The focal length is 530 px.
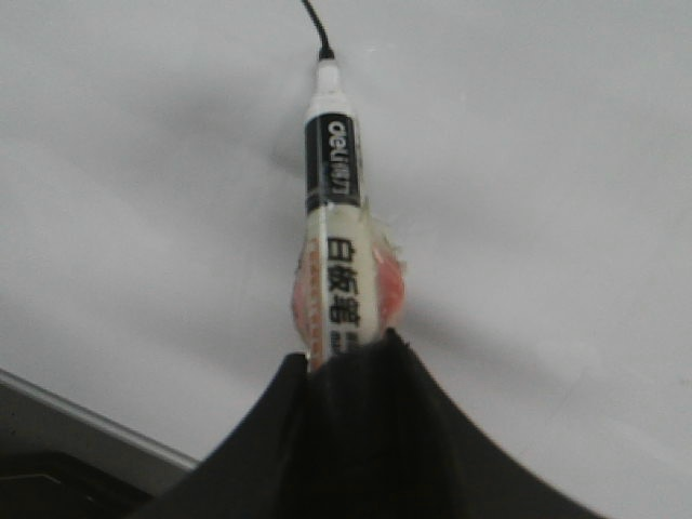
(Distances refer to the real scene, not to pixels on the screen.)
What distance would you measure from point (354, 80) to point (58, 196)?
14.7cm

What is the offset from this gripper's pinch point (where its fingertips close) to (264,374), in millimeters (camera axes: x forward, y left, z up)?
(150, 42, -32)

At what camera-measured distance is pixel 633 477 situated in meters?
0.225

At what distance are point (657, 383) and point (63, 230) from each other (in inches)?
10.02

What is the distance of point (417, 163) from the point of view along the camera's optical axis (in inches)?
7.19

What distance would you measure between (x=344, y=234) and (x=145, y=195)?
0.429ft

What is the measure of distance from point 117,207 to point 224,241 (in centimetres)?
5.1

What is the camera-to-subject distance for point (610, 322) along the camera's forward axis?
18.9 cm

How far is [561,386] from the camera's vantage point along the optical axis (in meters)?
0.207

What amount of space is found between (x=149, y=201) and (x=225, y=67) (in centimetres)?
7.0

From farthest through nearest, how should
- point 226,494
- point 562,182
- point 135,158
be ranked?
1. point 135,158
2. point 562,182
3. point 226,494

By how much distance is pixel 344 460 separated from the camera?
0.279ft

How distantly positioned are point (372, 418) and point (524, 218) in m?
0.116

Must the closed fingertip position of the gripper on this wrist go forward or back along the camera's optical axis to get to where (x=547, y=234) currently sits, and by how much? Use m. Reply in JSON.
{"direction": "forward", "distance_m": 0.065}

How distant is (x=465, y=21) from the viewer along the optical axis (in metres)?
0.156

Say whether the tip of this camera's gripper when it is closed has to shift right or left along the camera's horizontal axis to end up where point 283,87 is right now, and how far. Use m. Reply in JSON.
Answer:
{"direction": "left", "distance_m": 0.023}

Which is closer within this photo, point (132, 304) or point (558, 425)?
point (558, 425)

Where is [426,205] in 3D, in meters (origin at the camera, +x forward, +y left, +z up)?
(0.189, -0.030, 0.015)

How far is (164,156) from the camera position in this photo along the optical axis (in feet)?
0.687

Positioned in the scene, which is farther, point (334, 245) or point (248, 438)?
point (334, 245)

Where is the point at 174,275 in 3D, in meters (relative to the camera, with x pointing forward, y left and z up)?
(0.241, 0.076, -0.013)

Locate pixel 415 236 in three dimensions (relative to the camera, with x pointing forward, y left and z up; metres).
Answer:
(0.196, -0.027, 0.004)

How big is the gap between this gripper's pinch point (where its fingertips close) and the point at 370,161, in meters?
0.094

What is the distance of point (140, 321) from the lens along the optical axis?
10.68 inches

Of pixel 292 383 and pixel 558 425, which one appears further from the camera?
pixel 558 425

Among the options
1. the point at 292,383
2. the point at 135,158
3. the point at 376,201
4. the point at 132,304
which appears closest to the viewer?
the point at 292,383

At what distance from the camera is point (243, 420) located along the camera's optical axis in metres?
0.086
